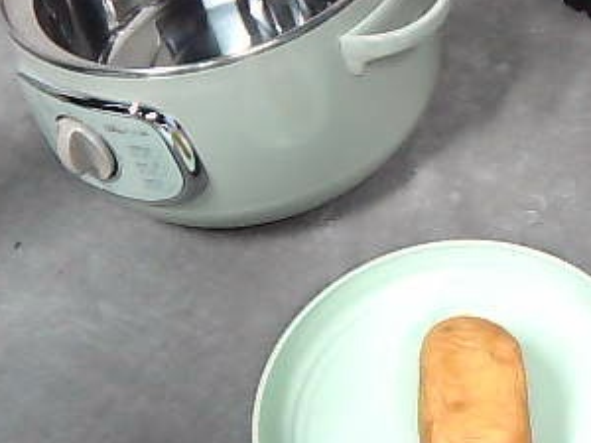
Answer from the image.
> In this picture, how far from the camera is the surface at (534, 304), in inches? Tell me briefly.
Maybe 18.0 inches.
> is the surface at (393, 211) nearer to camera compared to the surface at (308, 67)
No
> Find the depth of the surface at (251, 20). Report lengths in inches. Tell me briefly.
Roughly 24.5 inches from the viewpoint.
> Estimate the distance that separates the surface at (505, 434) and the surface at (83, 312). Report lengths in inches. Answer in a sentence.
My estimate is 10.9 inches.
